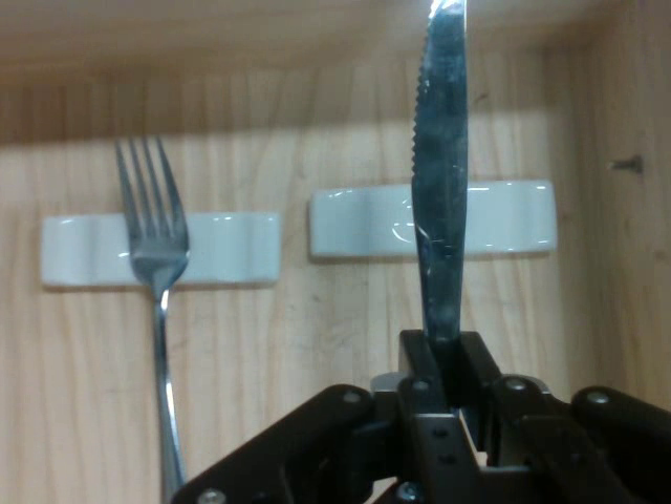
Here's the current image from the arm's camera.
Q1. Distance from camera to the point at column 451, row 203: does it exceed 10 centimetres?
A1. Yep

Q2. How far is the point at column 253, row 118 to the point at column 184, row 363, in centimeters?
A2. 12.9 centimetres

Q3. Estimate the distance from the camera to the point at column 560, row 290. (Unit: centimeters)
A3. 30.9 centimetres

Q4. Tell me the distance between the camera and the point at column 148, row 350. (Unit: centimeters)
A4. 31.2 centimetres

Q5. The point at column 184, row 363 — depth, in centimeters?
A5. 31.0 centimetres

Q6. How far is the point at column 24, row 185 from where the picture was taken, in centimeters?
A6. 32.5 centimetres

